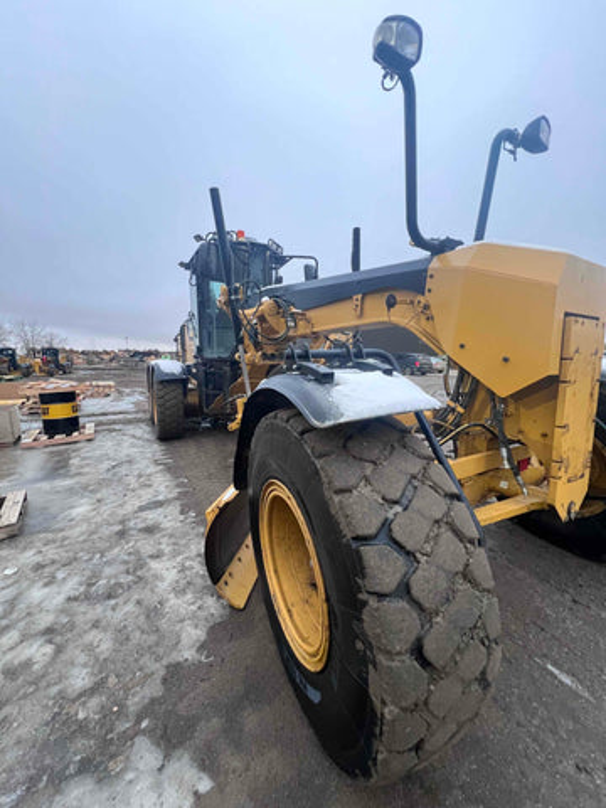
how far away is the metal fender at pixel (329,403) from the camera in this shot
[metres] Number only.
1.371
